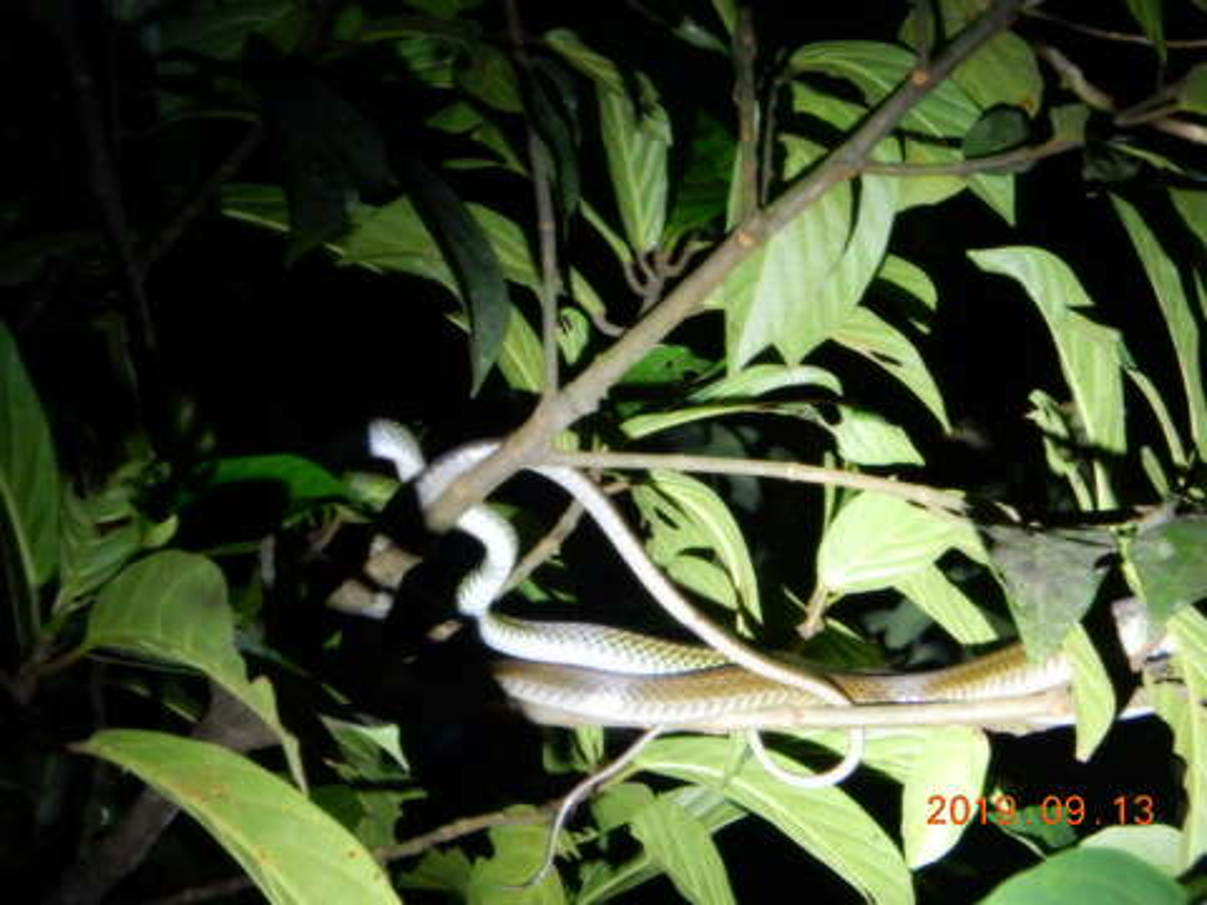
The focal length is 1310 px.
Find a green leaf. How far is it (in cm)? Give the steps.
Location: (1072, 345)
Opposite edges: (1022, 247), (1112, 504)
Span in the image = √((1112 − 1022)² + (504 − 247)²) = 272 px
Actual span ≈ 12.5 cm
Depth = focal length × actual span / span in the image = 1310 × 12.5 / 272 = 60.2 cm
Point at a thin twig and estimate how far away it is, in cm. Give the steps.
Location: (765, 468)
Opposite edges: (554, 453), (961, 499)
Span in the image = √((961 − 554)² + (499 − 453)²) = 410 px
Actual span ≈ 16.7 cm
Depth = focal length × actual span / span in the image = 1310 × 16.7 / 410 = 53.4 cm
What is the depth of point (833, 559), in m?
0.657
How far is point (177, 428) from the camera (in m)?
0.564
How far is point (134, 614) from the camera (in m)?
0.500
